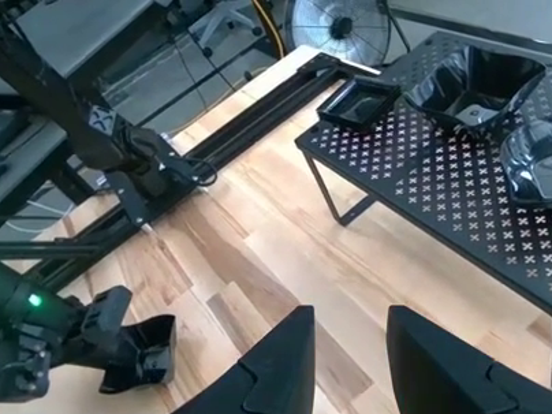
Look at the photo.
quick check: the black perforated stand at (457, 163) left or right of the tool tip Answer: right
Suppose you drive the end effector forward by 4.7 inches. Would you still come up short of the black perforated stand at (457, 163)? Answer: yes
